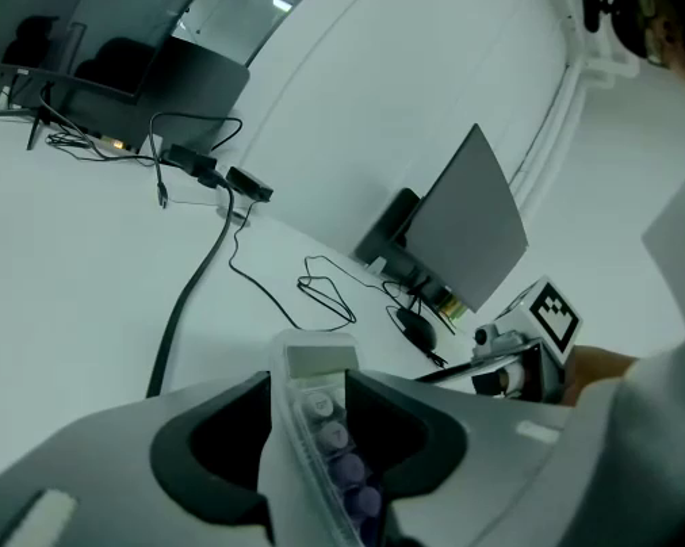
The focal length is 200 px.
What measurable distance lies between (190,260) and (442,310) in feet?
2.98

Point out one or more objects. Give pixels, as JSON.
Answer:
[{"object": "calculator", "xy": [318, 386]}]

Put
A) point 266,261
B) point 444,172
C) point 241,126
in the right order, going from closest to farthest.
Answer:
point 266,261 < point 241,126 < point 444,172

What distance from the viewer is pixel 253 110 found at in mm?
369

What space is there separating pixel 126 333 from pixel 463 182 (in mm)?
627

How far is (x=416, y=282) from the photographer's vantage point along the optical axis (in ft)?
2.40

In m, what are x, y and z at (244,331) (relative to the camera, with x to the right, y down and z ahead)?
(-0.081, 0.049, 0.155)

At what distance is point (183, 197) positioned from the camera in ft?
0.81

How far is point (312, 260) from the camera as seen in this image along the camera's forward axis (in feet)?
1.29

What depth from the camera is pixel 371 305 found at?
409 mm

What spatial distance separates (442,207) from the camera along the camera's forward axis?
1.547 feet

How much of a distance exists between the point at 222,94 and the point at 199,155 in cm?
14.4

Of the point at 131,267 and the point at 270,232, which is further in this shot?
the point at 270,232

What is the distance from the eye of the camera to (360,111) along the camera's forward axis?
0.48 m

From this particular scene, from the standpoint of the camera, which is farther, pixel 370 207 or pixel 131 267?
pixel 370 207

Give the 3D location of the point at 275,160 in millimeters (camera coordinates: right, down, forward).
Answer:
(-166, -296, 471)

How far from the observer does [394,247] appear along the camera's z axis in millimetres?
493

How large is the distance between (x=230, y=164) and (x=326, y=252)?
0.33 meters
